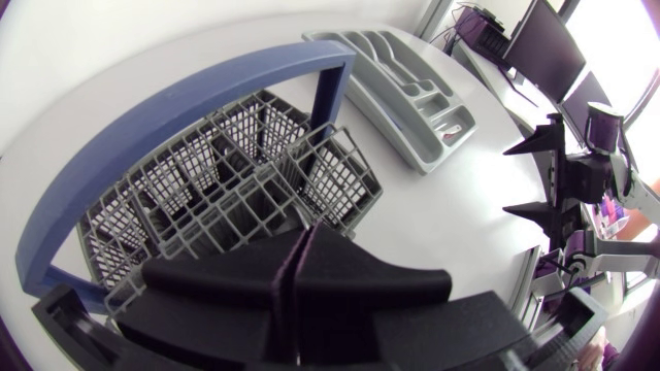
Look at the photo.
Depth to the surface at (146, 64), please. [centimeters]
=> Its depth is about 36.0 centimeters.
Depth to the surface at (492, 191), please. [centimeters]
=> Its depth is about 39.9 centimeters.
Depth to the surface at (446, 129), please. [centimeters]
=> Its depth is about 45.1 centimeters.
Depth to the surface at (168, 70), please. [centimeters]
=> Its depth is about 36.3 centimeters.
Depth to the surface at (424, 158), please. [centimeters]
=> Its depth is about 38.5 centimeters.
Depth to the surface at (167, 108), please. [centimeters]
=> Its depth is about 6.0 centimeters.
